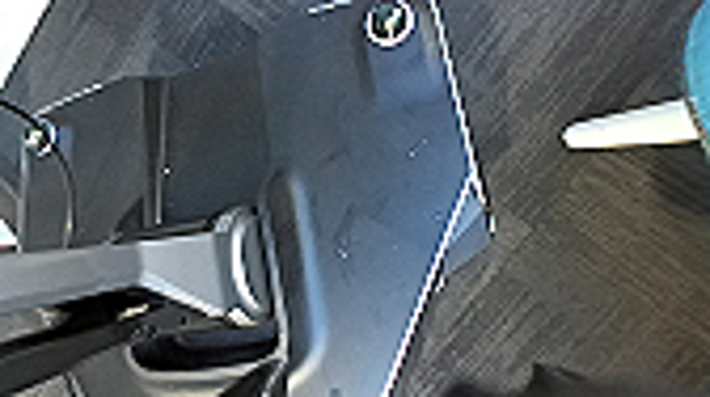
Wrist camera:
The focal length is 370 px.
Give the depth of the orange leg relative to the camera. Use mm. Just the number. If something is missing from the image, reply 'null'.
null
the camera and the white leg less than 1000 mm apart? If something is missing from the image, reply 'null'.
yes
